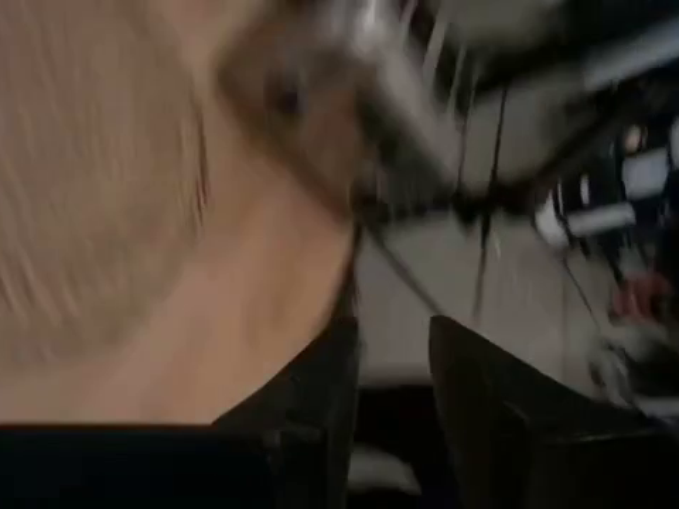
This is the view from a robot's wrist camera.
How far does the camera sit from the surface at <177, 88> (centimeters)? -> 45.5 centimeters.
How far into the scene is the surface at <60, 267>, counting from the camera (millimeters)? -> 348 millimeters.
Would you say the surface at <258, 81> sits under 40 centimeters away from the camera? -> No.
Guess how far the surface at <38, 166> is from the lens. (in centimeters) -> 34.7 centimeters.
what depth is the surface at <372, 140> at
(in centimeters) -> 53.0 centimeters.
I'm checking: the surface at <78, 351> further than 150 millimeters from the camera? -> Yes.
